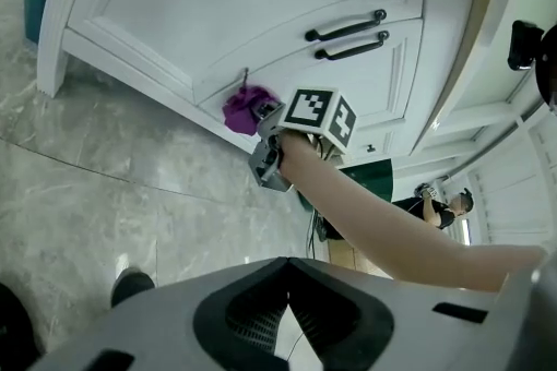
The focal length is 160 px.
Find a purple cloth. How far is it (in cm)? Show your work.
Location: (238, 116)
Opposite edges: (231, 130), (260, 87)
Span in pixels = √((260 − 231)² + (130 − 87)²) = 52 px
Real span ≈ 10.0 cm
Depth = focal length × real span / span in pixels = 160 × 10.0 / 52 = 30.8 cm
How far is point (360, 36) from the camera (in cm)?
19.4
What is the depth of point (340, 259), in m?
1.796
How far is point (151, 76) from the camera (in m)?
0.218
